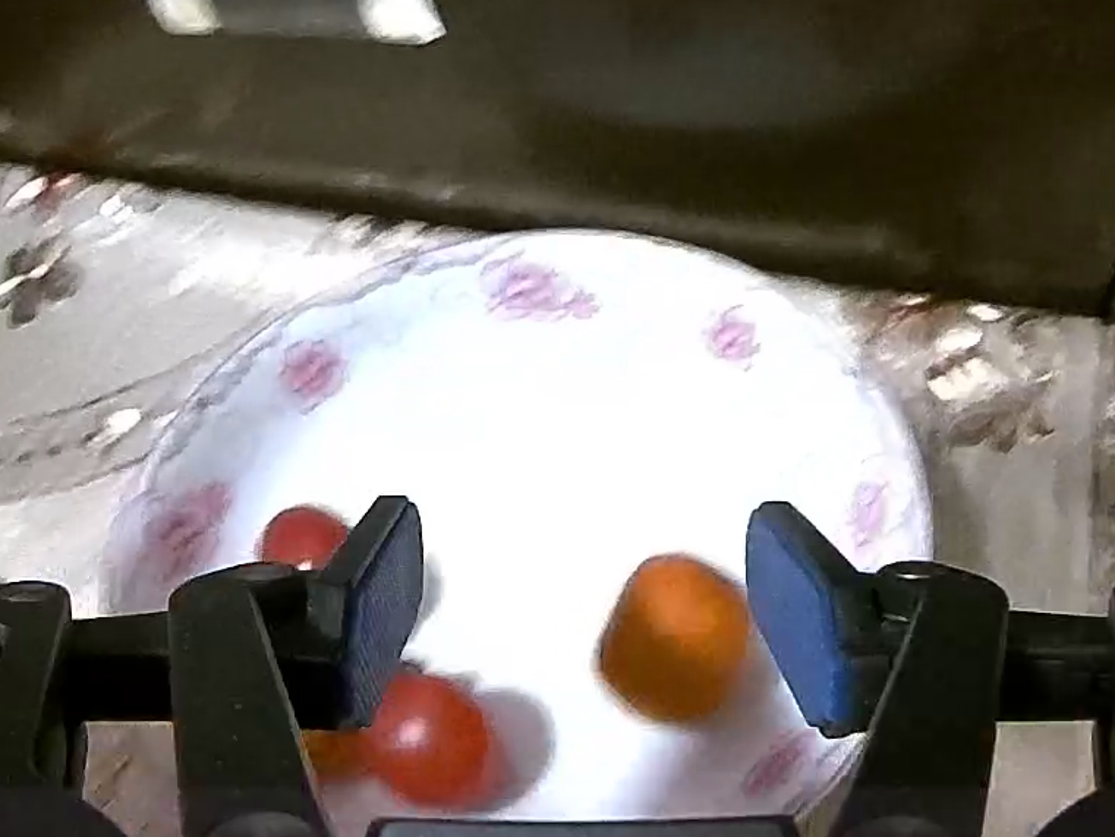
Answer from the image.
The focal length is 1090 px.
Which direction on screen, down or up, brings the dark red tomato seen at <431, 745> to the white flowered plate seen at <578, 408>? up
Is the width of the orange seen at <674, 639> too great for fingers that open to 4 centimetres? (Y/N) N
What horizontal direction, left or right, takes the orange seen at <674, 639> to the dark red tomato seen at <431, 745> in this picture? left
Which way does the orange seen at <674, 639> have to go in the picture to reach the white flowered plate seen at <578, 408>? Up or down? up
